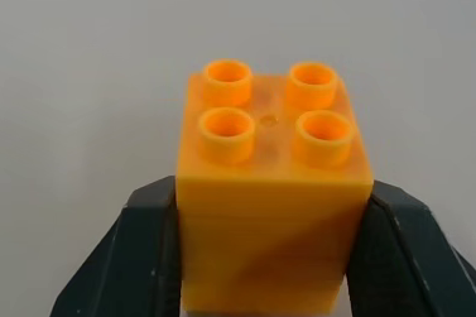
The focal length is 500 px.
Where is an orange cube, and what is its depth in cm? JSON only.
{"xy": [274, 178], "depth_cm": 7.8}
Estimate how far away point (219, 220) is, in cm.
8.4
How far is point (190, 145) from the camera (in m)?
0.084
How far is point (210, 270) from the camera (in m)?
0.094
